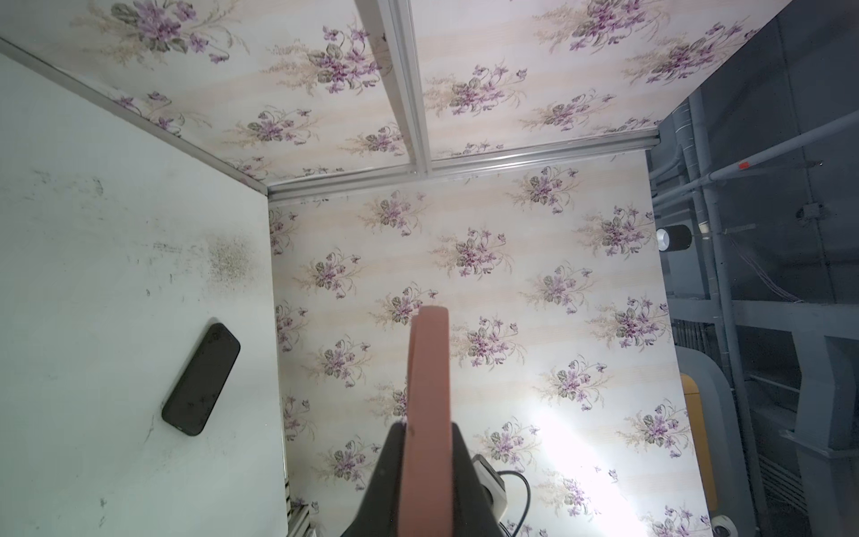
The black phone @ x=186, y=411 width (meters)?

0.068 meters

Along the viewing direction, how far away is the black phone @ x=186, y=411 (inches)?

17.1 inches

